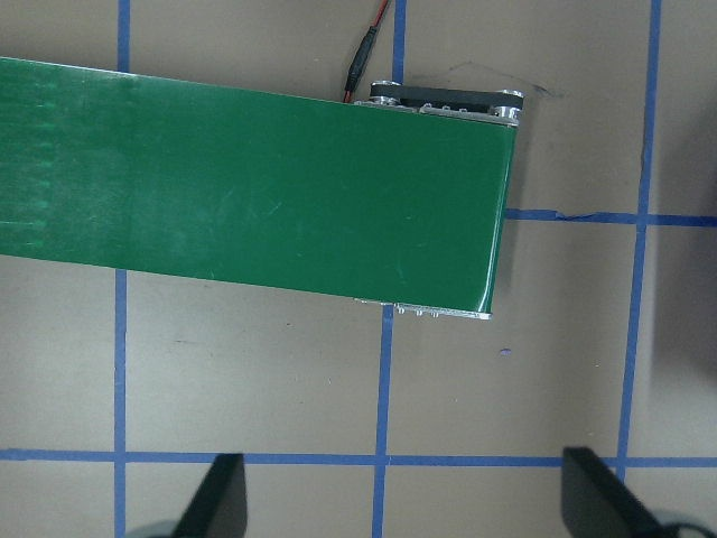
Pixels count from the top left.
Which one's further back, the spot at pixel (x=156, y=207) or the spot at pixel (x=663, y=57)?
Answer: the spot at pixel (x=663, y=57)
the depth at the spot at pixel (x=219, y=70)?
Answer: 46.4 centimeters
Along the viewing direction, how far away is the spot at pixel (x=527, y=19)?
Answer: 47.5 centimeters
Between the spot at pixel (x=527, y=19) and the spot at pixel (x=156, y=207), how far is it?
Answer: 36.8 centimeters
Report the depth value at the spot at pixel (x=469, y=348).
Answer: 49.8 centimeters
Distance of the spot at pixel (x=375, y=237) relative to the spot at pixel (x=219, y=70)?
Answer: 21.3 centimeters
